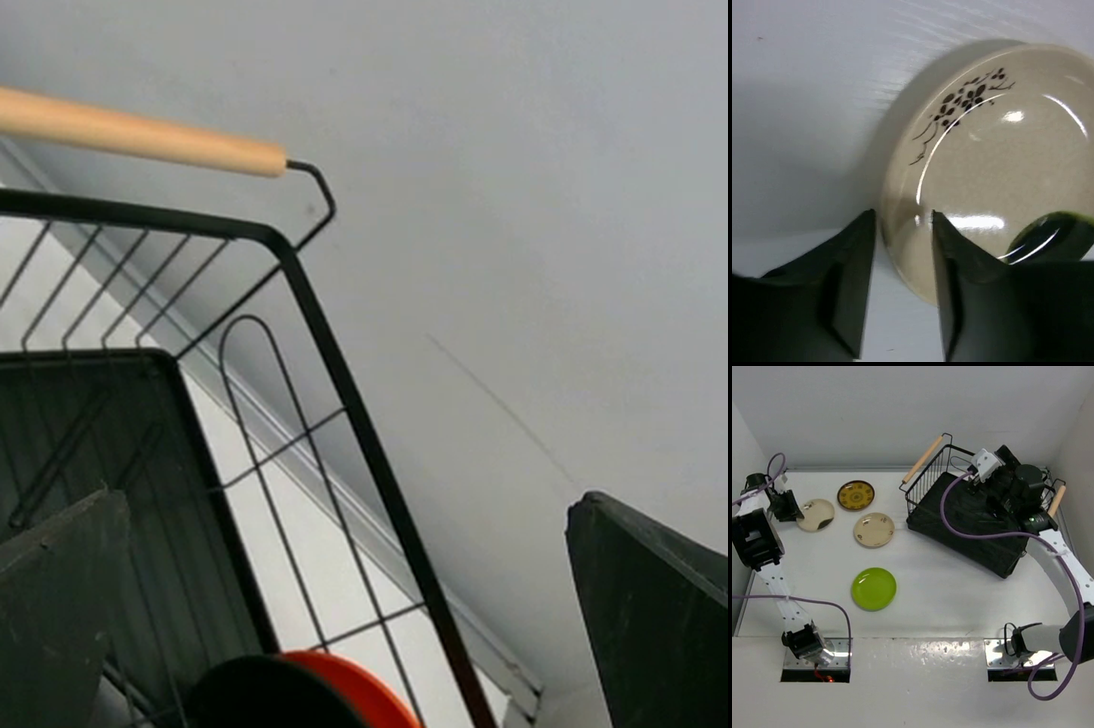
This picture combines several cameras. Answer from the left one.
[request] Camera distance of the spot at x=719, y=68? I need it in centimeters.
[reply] Its depth is about 43.2 cm.
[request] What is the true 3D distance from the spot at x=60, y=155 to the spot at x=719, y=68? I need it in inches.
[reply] About 19.1 in apart.
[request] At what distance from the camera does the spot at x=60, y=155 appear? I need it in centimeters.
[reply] Roughly 61.6 cm.
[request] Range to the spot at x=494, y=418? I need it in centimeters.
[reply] It's roughly 60.4 cm from the lens.
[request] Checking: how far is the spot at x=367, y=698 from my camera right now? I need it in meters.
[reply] 0.370 m.
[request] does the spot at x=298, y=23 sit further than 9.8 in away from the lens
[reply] Yes
